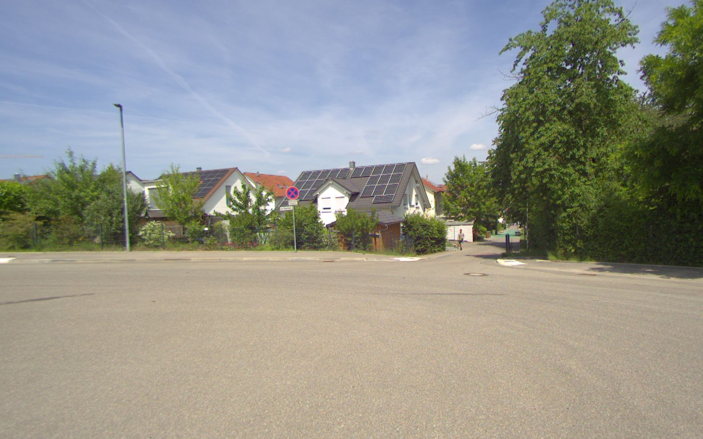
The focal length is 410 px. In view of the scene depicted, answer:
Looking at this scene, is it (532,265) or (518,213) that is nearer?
(532,265)

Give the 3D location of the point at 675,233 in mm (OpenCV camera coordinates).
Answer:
(10843, 457, 13465)

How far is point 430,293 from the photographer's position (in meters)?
8.78

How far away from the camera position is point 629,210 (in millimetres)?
14632

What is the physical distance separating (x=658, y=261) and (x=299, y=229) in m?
14.4

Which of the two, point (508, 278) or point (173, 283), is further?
point (508, 278)

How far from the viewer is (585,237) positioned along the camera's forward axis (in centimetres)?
1619

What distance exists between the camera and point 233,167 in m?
46.6

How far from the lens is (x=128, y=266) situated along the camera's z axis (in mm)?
13041

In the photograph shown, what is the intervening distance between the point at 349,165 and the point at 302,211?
22000mm

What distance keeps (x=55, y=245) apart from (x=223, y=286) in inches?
503

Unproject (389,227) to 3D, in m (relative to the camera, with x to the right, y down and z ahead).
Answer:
(2.21, 0.42, 23.66)

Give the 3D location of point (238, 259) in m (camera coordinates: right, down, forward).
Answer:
(-4.38, 1.50, 15.96)

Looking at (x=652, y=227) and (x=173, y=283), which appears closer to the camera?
(x=173, y=283)

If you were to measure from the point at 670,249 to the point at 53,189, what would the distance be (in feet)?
91.7

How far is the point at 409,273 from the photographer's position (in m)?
12.3

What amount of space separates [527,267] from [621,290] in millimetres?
4864

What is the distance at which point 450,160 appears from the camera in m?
55.6

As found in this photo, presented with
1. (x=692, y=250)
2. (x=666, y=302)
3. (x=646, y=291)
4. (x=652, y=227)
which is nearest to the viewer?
(x=666, y=302)

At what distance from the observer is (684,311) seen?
280 inches

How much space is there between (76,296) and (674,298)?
12112 millimetres

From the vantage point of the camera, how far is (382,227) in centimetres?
2243

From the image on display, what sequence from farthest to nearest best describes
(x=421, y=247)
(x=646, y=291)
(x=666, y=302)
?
(x=421, y=247), (x=646, y=291), (x=666, y=302)
